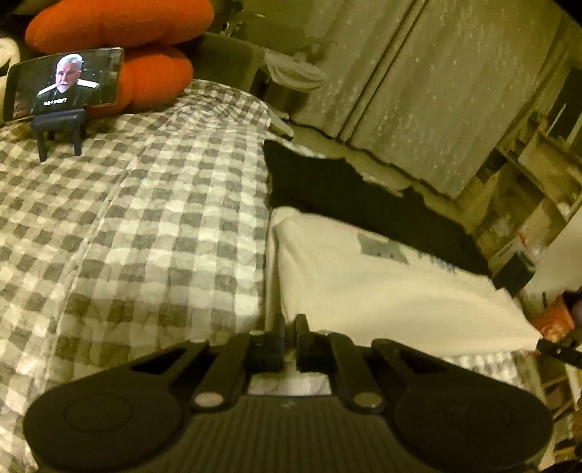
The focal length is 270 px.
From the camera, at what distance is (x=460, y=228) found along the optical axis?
1.445ft

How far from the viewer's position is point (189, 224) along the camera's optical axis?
0.21m

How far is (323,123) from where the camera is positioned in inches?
67.23

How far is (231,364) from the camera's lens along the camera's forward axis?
79 millimetres

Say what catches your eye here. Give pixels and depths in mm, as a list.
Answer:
- checked bedspread (127, 218): 194 mm
- black garment (346, 193): 340 mm
- cream shirt (382, 280): 255 mm

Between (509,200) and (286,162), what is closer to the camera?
(286,162)

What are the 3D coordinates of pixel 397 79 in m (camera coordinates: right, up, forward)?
(0.720, 1.167, 1.410)

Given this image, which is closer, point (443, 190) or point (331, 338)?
point (331, 338)

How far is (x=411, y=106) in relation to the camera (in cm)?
152.8

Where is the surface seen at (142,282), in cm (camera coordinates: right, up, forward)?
(-9.7, -1.7, 16.4)

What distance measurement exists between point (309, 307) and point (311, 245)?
7.6 cm

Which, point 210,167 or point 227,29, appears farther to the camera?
point 227,29

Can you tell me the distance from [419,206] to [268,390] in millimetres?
399

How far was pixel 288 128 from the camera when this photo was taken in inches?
55.34

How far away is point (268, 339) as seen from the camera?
0.10 metres

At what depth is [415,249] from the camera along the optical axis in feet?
1.10

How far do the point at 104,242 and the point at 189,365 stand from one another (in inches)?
5.98

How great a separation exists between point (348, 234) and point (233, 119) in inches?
15.48
